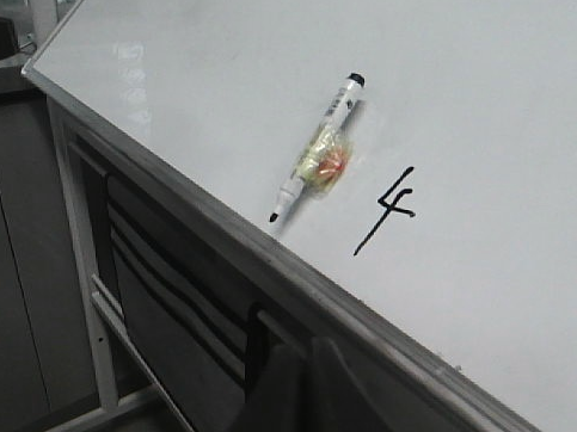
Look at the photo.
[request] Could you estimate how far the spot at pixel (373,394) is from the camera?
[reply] 39 cm
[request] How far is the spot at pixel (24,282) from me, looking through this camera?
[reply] 114 cm
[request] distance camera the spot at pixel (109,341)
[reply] 130 cm
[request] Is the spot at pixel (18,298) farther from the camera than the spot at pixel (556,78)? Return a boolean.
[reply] True
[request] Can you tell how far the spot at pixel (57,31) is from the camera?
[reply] 89 cm
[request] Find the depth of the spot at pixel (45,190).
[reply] 109 cm
